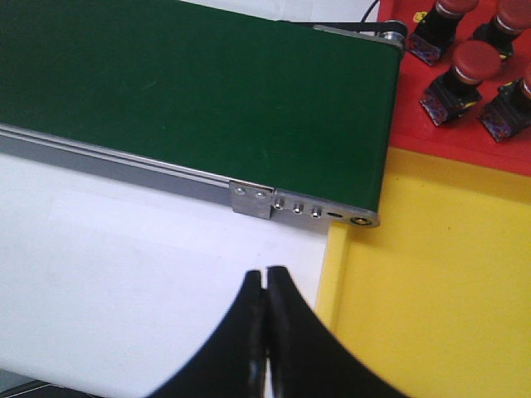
How far ahead along the tool axis is the metal bracket at [251, 199] from the TCP (cm)? Round it.
19 centimetres
How far ahead along the tool axis is the yellow tray at [425, 293] from the TCP (cm)? Round it.
19 centimetres
How far ahead along the tool axis is the red button at [476, 58] from the TCP (cm)? Round it.
25 centimetres
How far ahead along the tool axis is the red tray at [463, 140] from the TCP (cm)? Round it.
28 centimetres
How far left/right must the TCP travel to sit in line with the yellow tray at [425, 293] (cm)? Round it.
Right by 13 centimetres
Determine whether the gripper is lined up with the metal bracket at [251, 199] to a tolerance of 2.6 centimetres. Reply YES or NO.
NO
